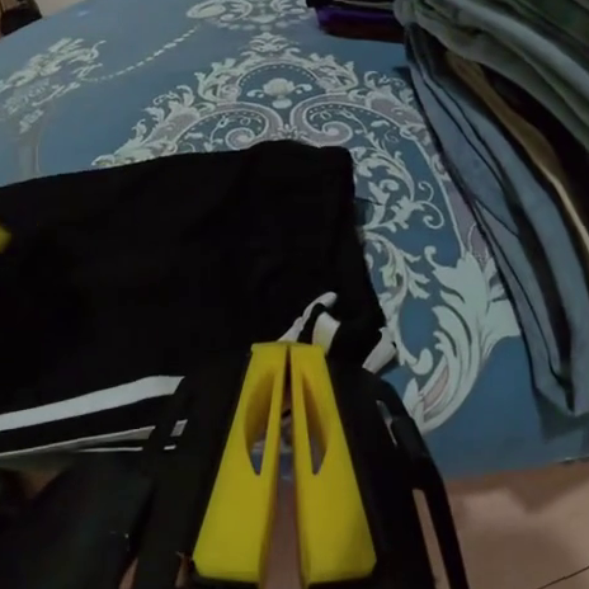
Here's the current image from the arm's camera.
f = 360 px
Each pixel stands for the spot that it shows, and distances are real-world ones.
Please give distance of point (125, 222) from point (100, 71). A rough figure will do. I get 61 centimetres.
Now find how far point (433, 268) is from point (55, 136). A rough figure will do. Best guess: 78 centimetres.
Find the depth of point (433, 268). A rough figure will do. Close to 46 centimetres.
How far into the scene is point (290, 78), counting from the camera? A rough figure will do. About 67 centimetres.
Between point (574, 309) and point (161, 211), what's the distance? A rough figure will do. Roughly 52 centimetres.
